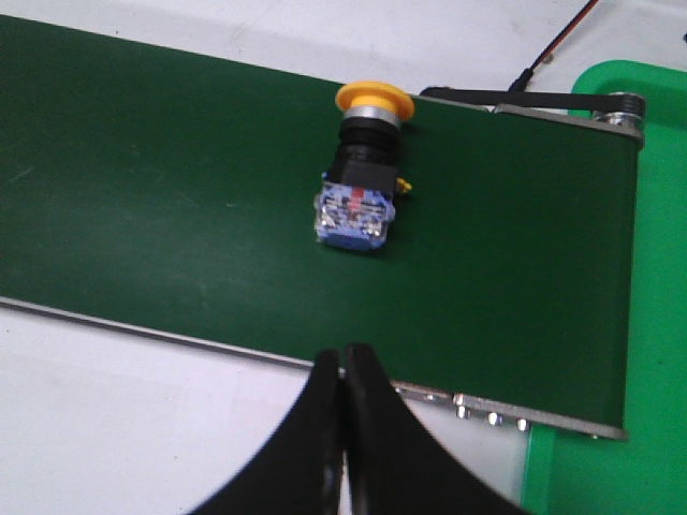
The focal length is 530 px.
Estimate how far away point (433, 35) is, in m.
0.376
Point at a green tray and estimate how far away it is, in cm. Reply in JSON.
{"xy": [656, 267], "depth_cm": 33.0}
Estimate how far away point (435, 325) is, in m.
0.250
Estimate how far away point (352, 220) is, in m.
0.243
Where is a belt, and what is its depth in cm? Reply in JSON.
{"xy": [160, 182], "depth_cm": 26.6}
